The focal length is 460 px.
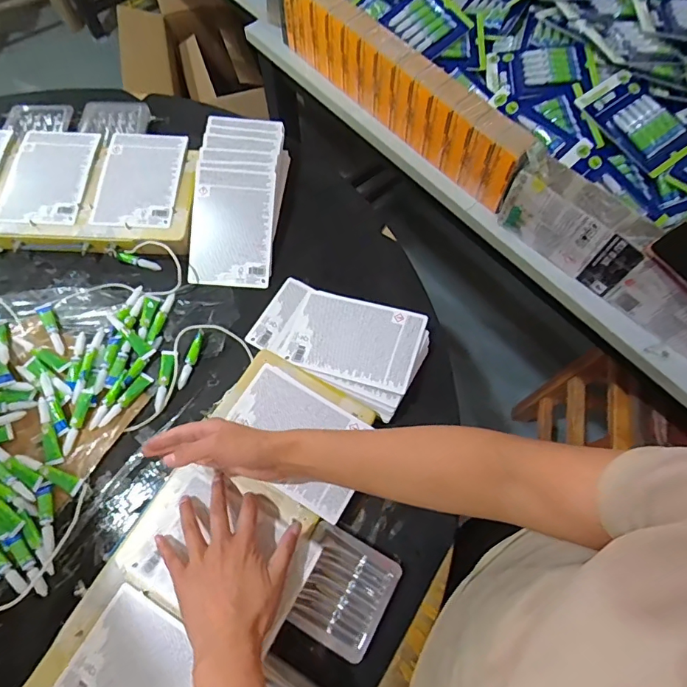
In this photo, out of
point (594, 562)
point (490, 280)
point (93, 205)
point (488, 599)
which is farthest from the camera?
point (490, 280)

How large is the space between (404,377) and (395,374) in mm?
11

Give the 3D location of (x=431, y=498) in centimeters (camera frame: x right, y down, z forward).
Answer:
(8.0, 14.1, 41.5)

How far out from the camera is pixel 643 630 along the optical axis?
0.226 m

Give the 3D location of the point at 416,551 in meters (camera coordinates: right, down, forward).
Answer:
(0.085, 0.241, 0.531)

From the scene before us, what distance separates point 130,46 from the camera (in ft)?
4.312

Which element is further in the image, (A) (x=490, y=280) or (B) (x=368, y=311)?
(A) (x=490, y=280)

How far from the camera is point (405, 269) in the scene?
67.5 cm

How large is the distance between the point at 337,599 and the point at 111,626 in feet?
0.751

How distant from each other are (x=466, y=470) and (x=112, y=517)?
0.412 m

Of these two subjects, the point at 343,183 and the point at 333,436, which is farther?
the point at 343,183

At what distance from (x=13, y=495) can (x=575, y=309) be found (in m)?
0.755

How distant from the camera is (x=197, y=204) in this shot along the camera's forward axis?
659mm

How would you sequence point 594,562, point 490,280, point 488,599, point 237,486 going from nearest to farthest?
point 594,562 < point 488,599 < point 237,486 < point 490,280

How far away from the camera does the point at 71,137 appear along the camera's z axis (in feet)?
2.286

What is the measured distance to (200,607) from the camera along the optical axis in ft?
1.314

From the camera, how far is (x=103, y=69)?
2036 millimetres

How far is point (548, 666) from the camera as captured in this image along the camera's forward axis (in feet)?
0.851

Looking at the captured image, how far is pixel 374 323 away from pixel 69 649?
1.559 ft

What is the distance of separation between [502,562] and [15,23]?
2700 mm

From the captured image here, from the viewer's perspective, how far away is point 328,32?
2.399 feet

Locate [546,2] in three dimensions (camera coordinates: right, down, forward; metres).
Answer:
(0.365, -0.612, 0.821)

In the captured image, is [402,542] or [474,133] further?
[474,133]
